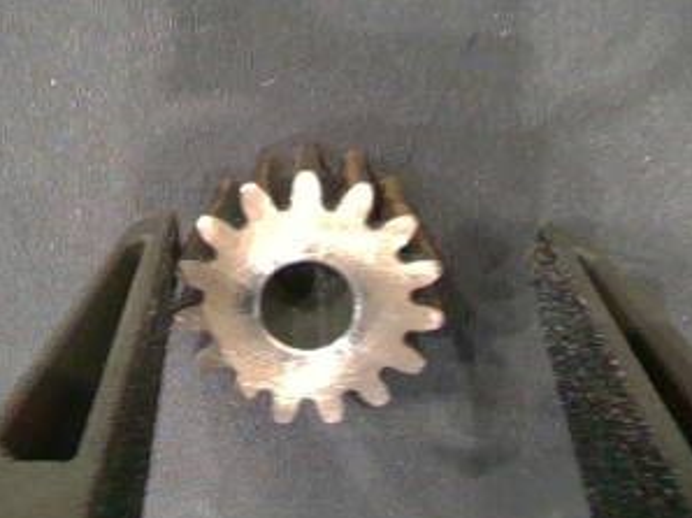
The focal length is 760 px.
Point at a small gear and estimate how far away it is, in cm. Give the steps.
Pixel: (289, 342)
Opposite edges: (210, 210), (423, 363)
Span in pixels = sqrt((423 - 210)**2 + (363 - 210)**2) = 262 px
Real span ~ 4.1 cm
Distance from the camera = focal length * real span / span in pixels = 760 * 4.1 / 262 = 11.9 cm
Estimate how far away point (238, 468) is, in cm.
15.9
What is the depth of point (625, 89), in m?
0.133
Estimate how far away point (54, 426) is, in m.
0.086
